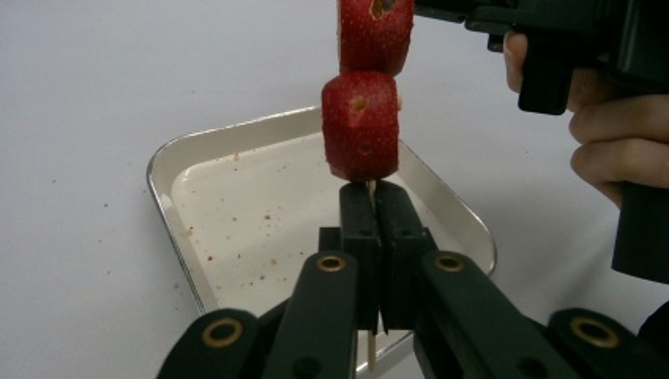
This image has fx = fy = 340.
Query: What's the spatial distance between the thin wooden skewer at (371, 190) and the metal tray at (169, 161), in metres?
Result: 0.135 m
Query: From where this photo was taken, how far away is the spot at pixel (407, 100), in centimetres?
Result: 30.4 cm
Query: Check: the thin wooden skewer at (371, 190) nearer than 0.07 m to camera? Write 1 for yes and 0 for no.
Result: 0
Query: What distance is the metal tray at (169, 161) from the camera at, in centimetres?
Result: 18.6 cm
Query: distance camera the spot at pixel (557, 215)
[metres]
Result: 0.240 m
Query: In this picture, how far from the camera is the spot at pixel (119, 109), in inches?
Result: 8.8 in
